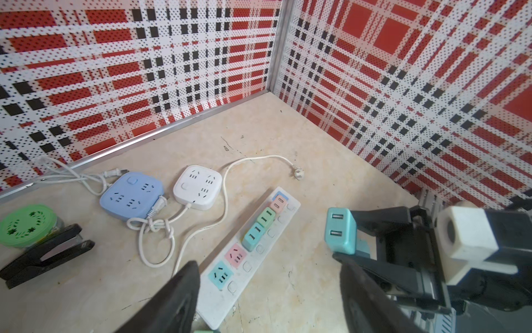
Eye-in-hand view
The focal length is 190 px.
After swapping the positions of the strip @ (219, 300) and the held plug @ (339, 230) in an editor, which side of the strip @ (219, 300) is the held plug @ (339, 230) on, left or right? left
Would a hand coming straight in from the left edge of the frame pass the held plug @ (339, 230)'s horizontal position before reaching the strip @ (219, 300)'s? no
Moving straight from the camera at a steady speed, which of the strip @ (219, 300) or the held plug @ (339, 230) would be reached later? the strip
